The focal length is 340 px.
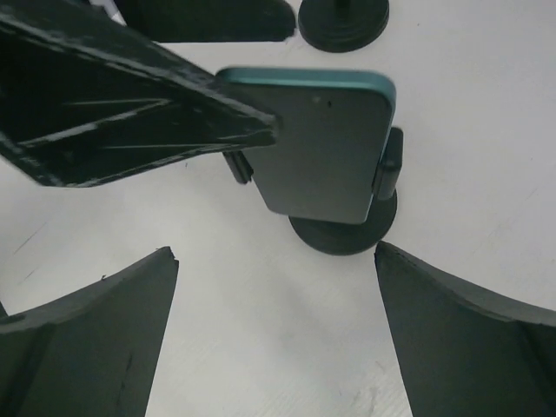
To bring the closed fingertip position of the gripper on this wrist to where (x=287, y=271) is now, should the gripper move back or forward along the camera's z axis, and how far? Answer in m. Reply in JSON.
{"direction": "forward", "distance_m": 0.194}

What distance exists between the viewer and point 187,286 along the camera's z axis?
0.36m

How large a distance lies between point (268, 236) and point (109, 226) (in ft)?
0.65

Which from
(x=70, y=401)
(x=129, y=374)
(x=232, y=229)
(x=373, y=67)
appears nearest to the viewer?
(x=70, y=401)

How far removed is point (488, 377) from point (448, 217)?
0.942 feet

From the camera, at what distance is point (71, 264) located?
15.60 inches

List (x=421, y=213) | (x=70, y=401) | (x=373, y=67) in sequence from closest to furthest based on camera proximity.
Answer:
(x=70, y=401) → (x=421, y=213) → (x=373, y=67)

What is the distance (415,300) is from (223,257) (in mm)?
274

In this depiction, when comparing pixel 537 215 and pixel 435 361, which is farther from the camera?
pixel 537 215

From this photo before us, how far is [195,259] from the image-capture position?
0.37 metres

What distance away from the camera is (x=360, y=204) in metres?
0.21

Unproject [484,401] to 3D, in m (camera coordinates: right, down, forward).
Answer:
(0.045, 0.042, 0.074)

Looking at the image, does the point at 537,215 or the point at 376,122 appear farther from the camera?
the point at 537,215

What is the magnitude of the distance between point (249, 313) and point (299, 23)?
0.36 meters

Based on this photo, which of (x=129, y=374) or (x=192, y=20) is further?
(x=192, y=20)

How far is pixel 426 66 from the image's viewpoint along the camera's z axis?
0.38 m

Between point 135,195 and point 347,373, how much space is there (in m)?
0.30

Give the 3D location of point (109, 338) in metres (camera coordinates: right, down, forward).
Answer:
(-0.046, 0.034, 0.091)

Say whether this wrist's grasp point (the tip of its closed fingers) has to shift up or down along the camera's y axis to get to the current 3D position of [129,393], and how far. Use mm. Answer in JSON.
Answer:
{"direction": "down", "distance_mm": 38}

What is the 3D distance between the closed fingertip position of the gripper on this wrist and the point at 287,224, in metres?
0.21

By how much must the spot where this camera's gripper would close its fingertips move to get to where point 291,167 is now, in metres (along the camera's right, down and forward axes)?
(0.008, -0.043, 0.035)

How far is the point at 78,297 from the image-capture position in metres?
0.09

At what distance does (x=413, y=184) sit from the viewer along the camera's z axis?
0.35 metres

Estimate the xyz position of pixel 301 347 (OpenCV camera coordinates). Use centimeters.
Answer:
(2.2, 12.6, 31.9)

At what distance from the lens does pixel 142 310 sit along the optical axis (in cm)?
11.1

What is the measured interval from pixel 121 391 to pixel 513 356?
0.326ft

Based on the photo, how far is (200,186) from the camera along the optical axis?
0.39 meters
